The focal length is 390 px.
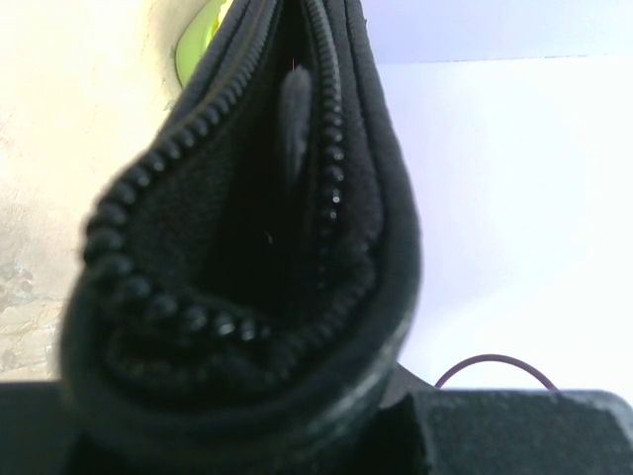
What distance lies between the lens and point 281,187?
0.269 ft

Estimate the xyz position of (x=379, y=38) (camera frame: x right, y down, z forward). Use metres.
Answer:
(0.113, -0.404, 0.765)

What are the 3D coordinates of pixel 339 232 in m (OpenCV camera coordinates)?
(0.003, -0.002, 0.068)

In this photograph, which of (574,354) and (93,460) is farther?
(574,354)

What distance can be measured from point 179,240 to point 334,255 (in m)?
0.027

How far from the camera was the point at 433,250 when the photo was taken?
2.591 feet

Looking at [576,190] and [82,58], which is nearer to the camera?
[82,58]

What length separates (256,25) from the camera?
0.084 metres

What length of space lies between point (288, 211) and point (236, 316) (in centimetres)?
2.7

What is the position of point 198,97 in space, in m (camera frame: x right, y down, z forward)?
(-0.024, -0.028, 0.075)

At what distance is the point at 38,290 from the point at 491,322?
0.724m

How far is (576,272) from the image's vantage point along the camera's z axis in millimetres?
704

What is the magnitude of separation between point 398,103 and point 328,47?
815mm

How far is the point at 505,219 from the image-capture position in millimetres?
750

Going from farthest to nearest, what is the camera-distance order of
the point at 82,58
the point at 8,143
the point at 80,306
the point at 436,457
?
the point at 82,58 → the point at 8,143 → the point at 80,306 → the point at 436,457

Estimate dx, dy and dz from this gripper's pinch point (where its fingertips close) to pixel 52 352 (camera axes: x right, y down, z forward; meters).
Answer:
(-0.302, 0.104, 0.290)

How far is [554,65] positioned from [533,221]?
0.304 m

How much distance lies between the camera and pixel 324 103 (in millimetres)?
76

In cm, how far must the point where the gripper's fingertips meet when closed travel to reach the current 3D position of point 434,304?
68.3

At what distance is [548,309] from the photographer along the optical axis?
71.4cm

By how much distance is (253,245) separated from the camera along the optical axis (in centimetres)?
8.4

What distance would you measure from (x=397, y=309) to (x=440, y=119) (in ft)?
2.701

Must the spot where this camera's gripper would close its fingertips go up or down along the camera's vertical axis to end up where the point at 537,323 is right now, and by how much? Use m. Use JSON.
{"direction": "down", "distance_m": 0.130}

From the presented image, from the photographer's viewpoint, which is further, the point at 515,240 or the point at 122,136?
the point at 515,240

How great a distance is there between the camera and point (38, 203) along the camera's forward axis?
1.311 ft

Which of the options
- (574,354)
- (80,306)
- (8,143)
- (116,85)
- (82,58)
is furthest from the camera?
(574,354)

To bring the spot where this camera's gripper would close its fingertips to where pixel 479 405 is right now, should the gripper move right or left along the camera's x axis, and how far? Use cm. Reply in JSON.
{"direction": "right", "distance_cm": 2.1}
